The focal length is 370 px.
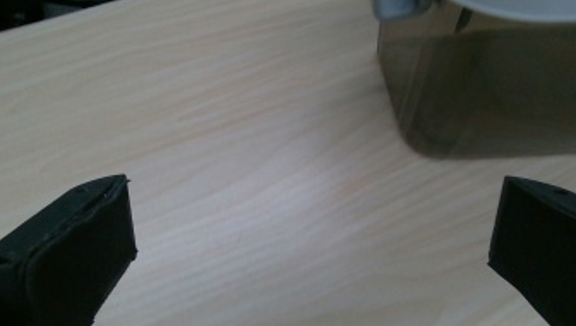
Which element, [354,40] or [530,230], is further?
[354,40]

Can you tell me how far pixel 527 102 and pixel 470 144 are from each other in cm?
6.4

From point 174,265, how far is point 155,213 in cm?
3.7

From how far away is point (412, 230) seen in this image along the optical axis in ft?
0.731

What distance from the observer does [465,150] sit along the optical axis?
25.4cm

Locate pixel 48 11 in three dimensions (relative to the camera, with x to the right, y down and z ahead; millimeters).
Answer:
(-938, -595, 1433)

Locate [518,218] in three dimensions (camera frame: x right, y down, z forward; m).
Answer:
(0.049, 0.012, 0.080)

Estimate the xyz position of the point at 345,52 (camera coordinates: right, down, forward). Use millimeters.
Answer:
(47, -92, 312)

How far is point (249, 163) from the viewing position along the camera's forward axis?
0.252 m

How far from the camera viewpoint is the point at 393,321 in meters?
0.195

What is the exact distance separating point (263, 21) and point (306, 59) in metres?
0.064

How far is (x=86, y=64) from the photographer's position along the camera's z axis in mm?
313

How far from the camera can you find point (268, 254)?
0.216m

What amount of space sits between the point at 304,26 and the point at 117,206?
290 millimetres

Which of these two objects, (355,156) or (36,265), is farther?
(355,156)

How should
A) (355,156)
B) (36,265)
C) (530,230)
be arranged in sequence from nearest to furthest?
(36,265), (530,230), (355,156)

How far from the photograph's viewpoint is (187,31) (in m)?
0.333

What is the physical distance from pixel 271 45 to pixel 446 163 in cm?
17.1

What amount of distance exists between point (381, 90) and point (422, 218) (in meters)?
0.108

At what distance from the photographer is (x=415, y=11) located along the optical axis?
6.94 inches

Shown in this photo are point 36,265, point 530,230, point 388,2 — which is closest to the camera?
point 36,265

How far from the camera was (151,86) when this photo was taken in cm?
29.6
